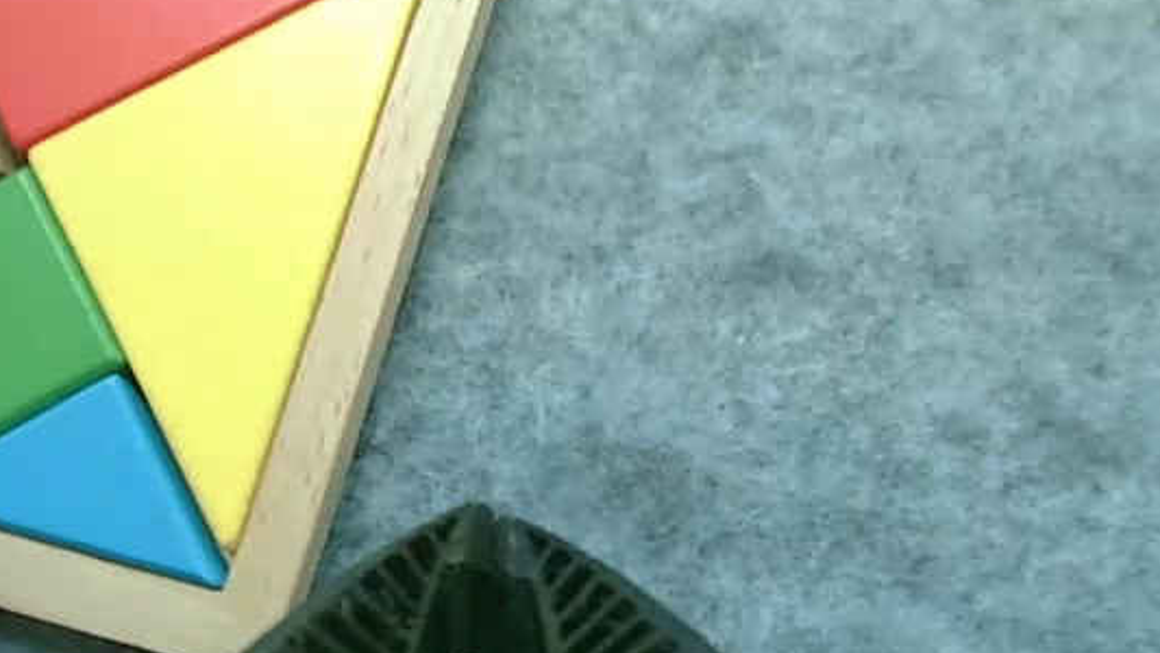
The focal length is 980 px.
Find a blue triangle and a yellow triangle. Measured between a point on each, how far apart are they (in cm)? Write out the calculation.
Blue triangle: at (85, 475), depth ≈ 13.2 cm
Yellow triangle: at (196, 192), depth ≈ 14.0 cm
Difference across the image ≈ 4.1 cm
Depth difference = 14.0 - 13.2 = 0.8 cm
Total distance = √(difference across the image² + depth difference²) = √(4.1² + 0.8²) = 4.2 cm
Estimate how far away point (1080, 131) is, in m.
0.150
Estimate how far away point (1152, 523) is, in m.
0.138
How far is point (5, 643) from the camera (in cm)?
13.5
